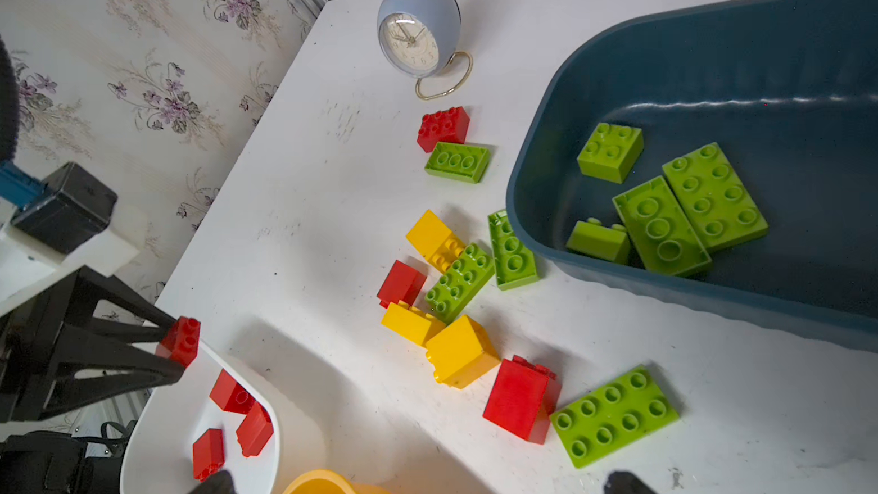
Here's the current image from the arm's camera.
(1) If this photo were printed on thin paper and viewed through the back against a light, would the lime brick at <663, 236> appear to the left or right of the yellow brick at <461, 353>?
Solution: left
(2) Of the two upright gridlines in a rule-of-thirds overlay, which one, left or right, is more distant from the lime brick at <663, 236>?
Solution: left
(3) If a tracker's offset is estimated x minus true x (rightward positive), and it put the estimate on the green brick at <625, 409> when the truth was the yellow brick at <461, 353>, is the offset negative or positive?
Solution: positive
